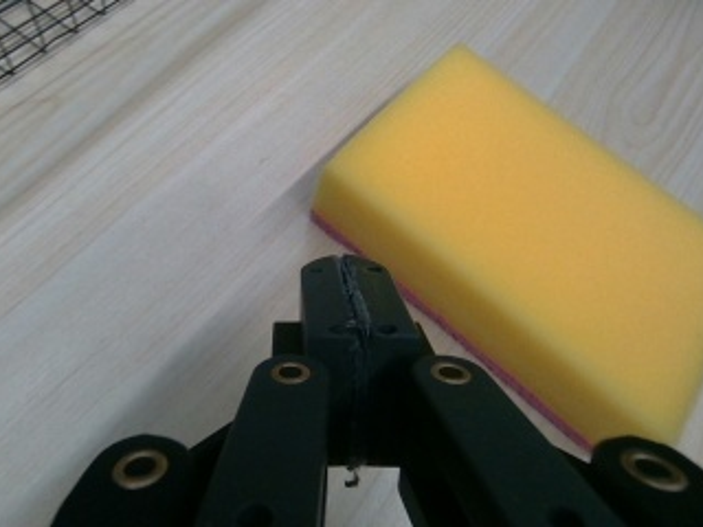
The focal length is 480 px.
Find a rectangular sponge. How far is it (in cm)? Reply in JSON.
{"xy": [559, 262], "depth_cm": 12.6}
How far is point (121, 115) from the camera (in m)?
0.160
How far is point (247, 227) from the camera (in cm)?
15.1
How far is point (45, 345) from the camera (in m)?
0.129
